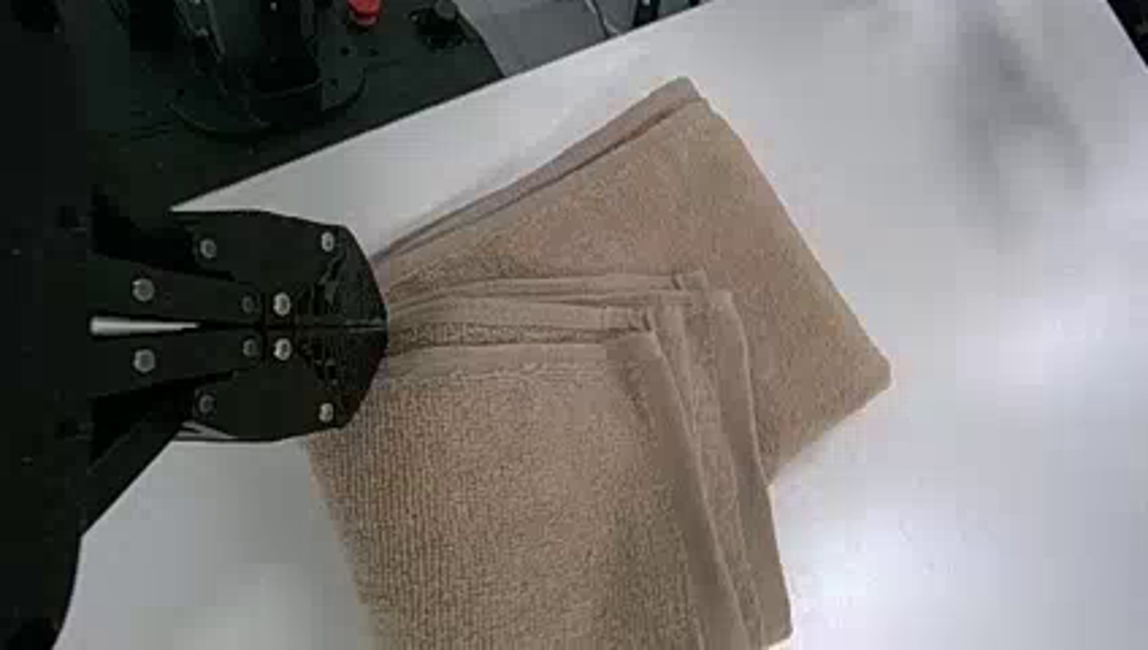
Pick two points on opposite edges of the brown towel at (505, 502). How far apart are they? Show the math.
True size ≈ 14.7 cm
Edges: (333, 514), (701, 489)
Size in pixels = √((701 − 333)² + (514 − 489)²) = 369 px
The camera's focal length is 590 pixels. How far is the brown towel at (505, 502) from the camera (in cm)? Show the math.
Distance = focal length × true size / size in pixels = 590 × 14.7 / 369 = 23.5 cm
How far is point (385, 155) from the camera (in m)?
0.244
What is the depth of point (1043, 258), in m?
0.432
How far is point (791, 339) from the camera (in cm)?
30.3
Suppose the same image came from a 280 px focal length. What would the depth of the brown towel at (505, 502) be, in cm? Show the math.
Distance = focal length × true size / size in pixels = 280 × 14.7 / 369 = 11.2 cm
